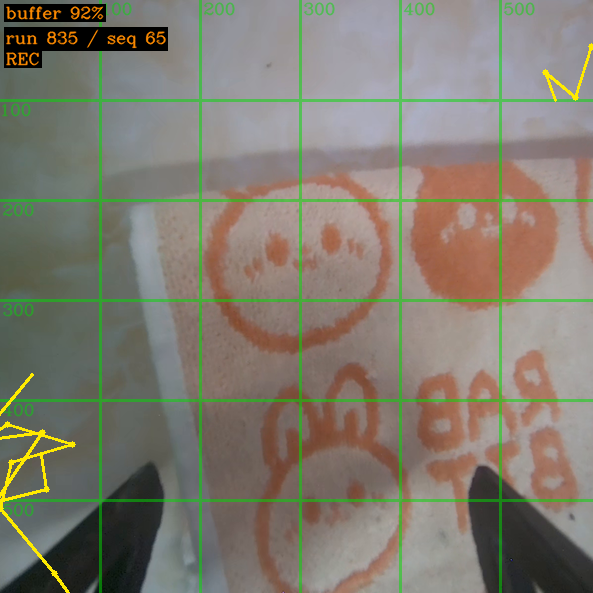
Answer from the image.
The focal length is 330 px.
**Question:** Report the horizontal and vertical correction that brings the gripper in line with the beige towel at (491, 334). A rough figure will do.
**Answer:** 0.06 meters to the right, then 0.03 meters up

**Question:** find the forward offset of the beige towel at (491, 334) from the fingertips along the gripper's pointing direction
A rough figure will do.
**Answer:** 0.03 meters

